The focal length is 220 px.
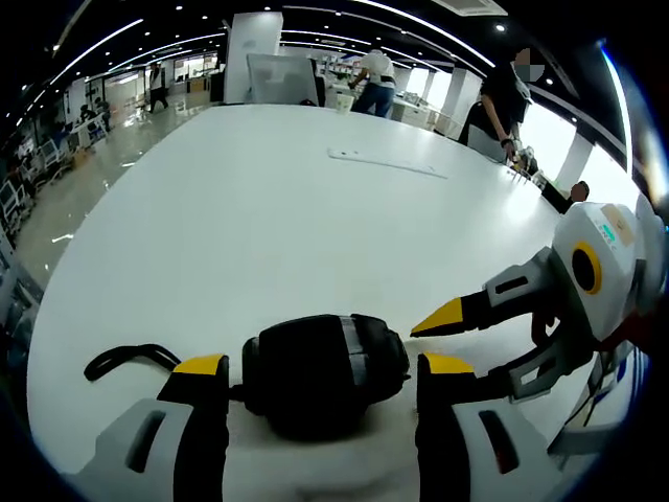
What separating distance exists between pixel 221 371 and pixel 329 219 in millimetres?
222

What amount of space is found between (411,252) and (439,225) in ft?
0.33

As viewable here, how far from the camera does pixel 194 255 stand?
203 millimetres

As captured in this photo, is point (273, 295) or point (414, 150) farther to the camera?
point (414, 150)

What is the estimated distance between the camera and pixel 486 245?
31.0cm

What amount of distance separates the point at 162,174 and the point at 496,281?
1.638 feet

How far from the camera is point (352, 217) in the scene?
286 millimetres

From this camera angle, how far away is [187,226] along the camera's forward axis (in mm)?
228

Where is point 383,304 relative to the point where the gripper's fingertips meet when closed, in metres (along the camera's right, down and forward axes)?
(0.046, -0.011, 0.087)

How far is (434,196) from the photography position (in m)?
0.39

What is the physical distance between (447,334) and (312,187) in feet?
0.87

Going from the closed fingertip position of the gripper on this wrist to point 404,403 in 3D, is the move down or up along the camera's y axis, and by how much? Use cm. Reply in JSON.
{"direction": "down", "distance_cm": 6.0}

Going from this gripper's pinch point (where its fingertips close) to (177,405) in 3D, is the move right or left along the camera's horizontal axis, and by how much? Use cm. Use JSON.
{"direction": "left", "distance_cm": 6.1}

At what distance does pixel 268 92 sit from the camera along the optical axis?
2.619 feet

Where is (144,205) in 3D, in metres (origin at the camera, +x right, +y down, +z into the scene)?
(-0.283, -0.075, 0.242)

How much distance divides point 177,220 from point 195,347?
0.570ft

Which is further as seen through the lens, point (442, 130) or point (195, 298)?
point (442, 130)

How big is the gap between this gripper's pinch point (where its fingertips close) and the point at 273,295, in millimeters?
96

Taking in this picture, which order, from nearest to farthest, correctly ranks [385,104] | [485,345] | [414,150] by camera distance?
[485,345]
[414,150]
[385,104]

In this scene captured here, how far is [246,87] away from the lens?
3.34m

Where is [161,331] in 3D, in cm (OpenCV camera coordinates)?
(-14.6, 6.6, 14.2)

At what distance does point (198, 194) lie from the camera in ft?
0.90

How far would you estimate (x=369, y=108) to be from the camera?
2.30 meters

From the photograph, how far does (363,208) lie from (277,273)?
0.528 ft

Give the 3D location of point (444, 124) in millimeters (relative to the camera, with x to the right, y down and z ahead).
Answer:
(2678, -3047, 4022)

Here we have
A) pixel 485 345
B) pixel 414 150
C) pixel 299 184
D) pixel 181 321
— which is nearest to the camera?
pixel 181 321

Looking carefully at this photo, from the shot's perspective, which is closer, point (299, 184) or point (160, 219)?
point (160, 219)
